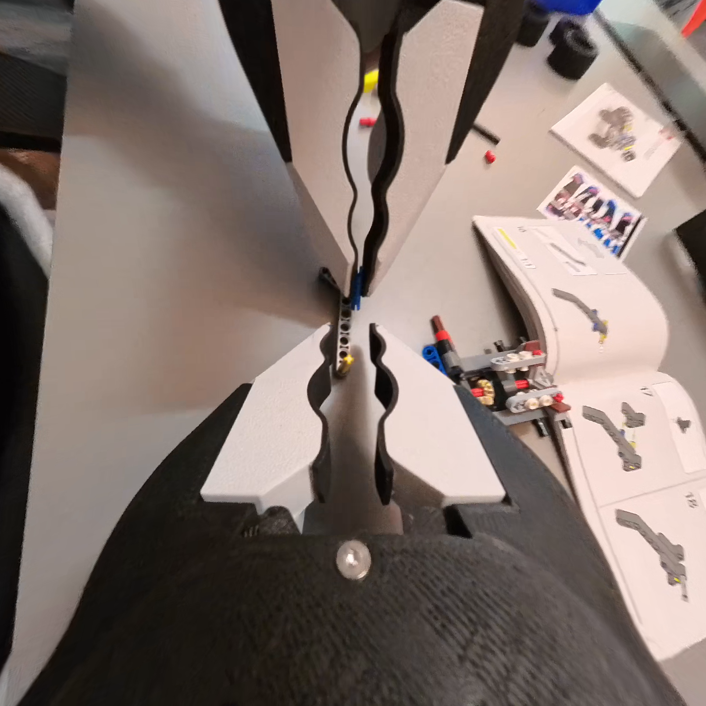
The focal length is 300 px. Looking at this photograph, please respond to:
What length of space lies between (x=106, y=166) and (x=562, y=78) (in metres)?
0.444

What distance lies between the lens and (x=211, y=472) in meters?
0.068

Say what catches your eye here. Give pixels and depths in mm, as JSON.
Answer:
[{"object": "yellow pin", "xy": [347, 361], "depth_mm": 149}, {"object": "leaflet", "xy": [615, 137], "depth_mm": 299}, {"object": "blue pin", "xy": [358, 290], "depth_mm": 152}, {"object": "sticker sheet", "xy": [592, 214], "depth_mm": 254}, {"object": "beam", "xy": [345, 332], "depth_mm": 164}]

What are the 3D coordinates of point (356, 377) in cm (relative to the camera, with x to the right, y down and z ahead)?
(0.2, 1.3, 16.2)

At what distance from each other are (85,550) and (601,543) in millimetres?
239

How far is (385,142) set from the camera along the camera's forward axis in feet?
0.432

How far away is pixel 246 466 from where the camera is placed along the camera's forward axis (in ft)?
0.226

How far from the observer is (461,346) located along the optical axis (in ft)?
0.598

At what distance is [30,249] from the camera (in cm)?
19.7

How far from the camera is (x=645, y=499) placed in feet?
0.556

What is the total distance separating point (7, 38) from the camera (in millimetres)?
1173

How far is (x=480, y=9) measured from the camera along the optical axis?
0.089m

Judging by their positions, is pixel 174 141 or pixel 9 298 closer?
pixel 9 298

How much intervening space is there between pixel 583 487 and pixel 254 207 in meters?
0.252

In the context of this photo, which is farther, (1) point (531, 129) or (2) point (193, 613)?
(1) point (531, 129)

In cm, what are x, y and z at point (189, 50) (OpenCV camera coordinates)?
(-12.2, -22.5, 22.1)

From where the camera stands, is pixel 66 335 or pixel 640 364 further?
pixel 640 364

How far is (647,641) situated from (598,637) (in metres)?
0.178
